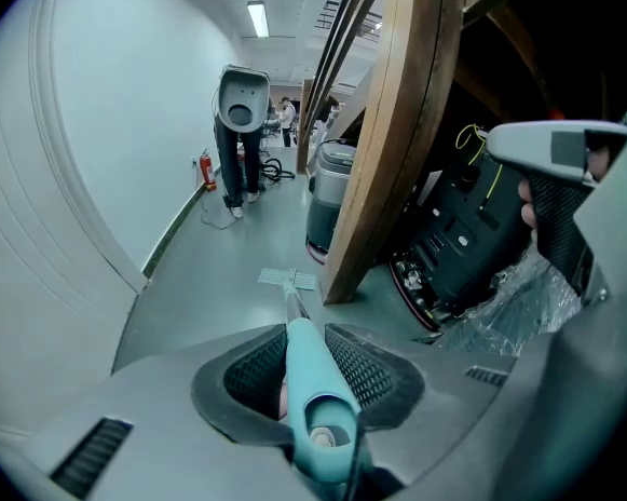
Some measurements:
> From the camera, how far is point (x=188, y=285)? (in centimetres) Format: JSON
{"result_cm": 101.5}
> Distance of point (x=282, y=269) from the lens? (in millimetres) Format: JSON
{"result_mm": 1245}
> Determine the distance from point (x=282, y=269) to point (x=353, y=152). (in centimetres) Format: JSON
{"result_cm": 94.4}
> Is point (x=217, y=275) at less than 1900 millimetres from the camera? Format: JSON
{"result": true}
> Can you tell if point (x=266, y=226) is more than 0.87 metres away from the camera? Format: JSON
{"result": true}
